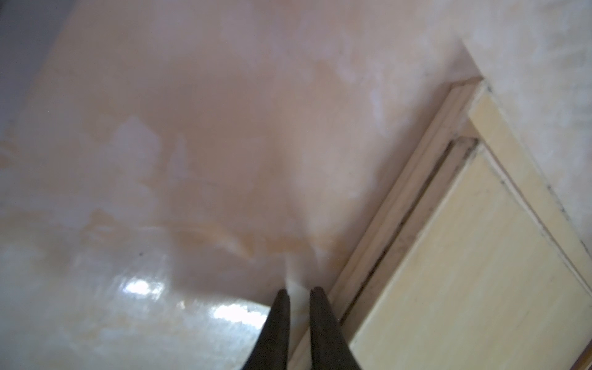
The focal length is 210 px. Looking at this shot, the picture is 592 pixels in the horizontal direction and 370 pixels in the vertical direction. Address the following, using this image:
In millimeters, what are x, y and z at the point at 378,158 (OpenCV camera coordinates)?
(34, -10, 89)

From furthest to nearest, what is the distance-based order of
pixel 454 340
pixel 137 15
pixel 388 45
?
pixel 454 340 > pixel 388 45 > pixel 137 15

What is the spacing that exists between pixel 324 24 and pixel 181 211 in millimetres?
76

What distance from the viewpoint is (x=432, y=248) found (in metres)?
0.090

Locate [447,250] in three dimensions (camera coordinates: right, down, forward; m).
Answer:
(0.067, 0.029, 0.094)

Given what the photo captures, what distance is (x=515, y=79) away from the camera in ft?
0.333

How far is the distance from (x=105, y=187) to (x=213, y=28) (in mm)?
54

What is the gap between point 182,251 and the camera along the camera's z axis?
74 mm

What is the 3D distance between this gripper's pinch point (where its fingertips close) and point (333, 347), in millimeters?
35

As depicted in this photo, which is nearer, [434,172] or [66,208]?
[66,208]

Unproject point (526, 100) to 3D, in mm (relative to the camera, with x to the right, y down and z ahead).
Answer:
(119, -41, 108)

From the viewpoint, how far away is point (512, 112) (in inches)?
4.21

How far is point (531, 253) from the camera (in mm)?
115

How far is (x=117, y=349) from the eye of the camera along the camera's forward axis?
0.076 m

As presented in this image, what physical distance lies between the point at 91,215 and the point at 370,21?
4.26 inches

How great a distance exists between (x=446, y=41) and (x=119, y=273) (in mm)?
146

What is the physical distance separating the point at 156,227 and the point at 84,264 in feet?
0.075

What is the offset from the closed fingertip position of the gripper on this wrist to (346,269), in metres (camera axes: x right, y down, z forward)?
(0.022, -0.012, 0.003)

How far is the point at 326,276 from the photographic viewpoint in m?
0.098

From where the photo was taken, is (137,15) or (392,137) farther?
(392,137)

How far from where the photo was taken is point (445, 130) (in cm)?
8.7

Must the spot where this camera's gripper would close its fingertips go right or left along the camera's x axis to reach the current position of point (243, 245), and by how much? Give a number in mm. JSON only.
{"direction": "left", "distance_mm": 22}

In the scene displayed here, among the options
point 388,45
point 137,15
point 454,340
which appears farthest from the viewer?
point 454,340

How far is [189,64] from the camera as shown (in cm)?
6.1

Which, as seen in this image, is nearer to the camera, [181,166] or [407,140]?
[181,166]

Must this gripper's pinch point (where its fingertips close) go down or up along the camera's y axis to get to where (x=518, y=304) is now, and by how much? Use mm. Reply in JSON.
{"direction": "down", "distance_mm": 18}

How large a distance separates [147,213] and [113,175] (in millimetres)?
14
